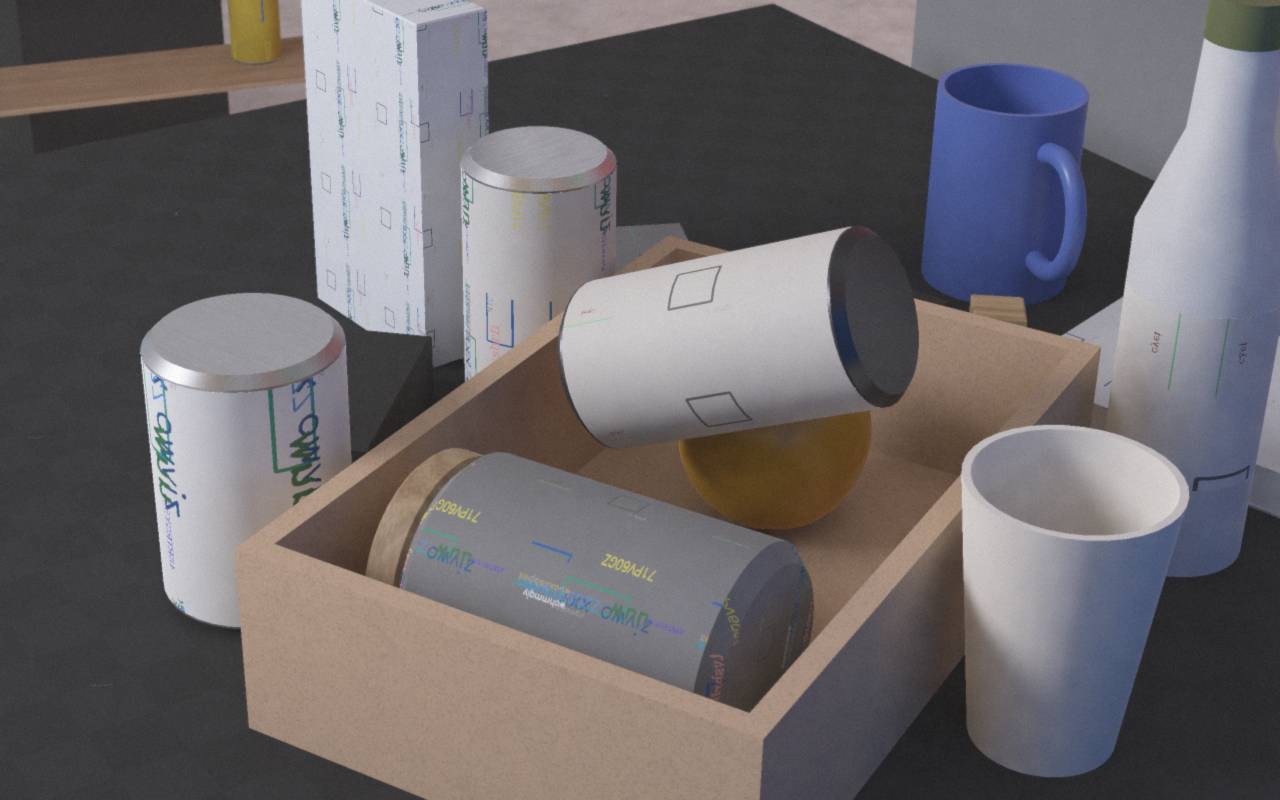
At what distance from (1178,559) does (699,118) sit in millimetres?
517

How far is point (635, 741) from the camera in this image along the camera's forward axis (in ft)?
2.232

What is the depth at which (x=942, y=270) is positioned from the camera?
1.090m

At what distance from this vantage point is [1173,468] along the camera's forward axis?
740mm

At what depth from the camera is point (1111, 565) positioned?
0.706 m

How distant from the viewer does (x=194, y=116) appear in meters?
3.212

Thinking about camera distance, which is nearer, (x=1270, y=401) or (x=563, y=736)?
(x=563, y=736)

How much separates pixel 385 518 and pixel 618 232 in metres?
0.353

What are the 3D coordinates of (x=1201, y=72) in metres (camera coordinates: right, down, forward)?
(0.205, -0.119, 0.799)

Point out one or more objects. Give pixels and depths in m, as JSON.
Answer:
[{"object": "box", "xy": [394, 158], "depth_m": 0.977}]

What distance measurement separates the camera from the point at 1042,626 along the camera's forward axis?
72.3 cm

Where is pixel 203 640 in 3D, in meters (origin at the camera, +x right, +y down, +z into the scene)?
(-0.164, 0.090, 0.820)

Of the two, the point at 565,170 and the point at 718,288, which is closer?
the point at 718,288

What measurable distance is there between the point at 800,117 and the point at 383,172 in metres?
0.382

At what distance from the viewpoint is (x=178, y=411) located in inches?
30.74

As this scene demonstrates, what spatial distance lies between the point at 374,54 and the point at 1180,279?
36.7 centimetres

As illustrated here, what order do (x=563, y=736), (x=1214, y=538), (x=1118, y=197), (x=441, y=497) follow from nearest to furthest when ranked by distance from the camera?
(x=563, y=736) < (x=441, y=497) < (x=1214, y=538) < (x=1118, y=197)

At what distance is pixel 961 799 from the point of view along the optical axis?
74.8cm
